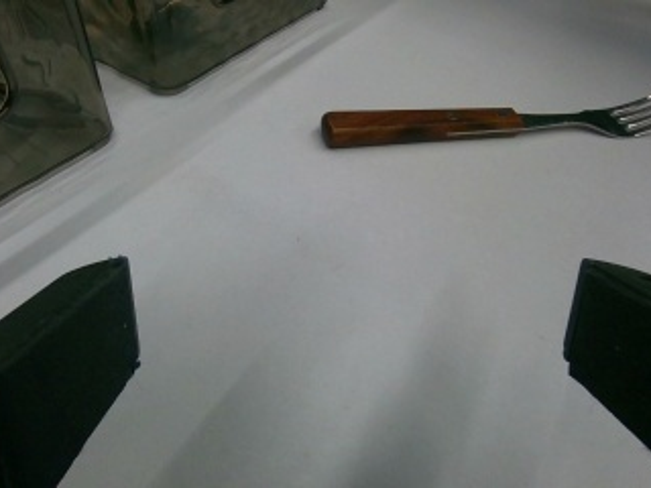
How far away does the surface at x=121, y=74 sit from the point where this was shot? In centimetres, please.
approx. 21 cm

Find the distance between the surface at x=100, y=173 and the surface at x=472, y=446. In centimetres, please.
approx. 16 cm

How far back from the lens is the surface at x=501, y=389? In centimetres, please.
approx. 14 cm

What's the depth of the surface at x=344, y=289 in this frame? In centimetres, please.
approx. 15 cm

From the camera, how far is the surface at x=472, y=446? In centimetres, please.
approx. 12 cm

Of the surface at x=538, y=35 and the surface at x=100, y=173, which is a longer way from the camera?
the surface at x=538, y=35

